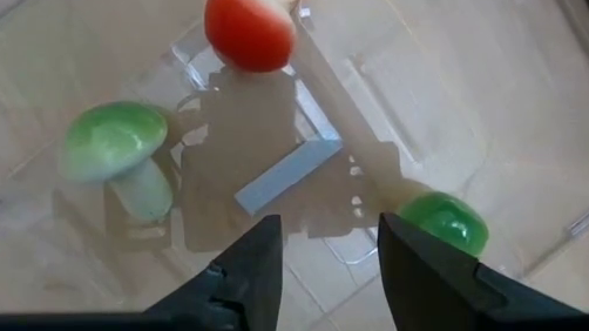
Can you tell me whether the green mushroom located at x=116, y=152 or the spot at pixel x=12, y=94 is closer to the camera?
The green mushroom located at x=116, y=152

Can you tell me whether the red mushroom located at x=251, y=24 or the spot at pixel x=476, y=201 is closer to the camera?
The red mushroom located at x=251, y=24

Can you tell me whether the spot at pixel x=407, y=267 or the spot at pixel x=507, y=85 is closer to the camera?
The spot at pixel x=407, y=267

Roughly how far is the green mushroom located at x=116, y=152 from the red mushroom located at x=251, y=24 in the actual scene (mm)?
47 mm

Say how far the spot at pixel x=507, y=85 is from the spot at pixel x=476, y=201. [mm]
43 mm

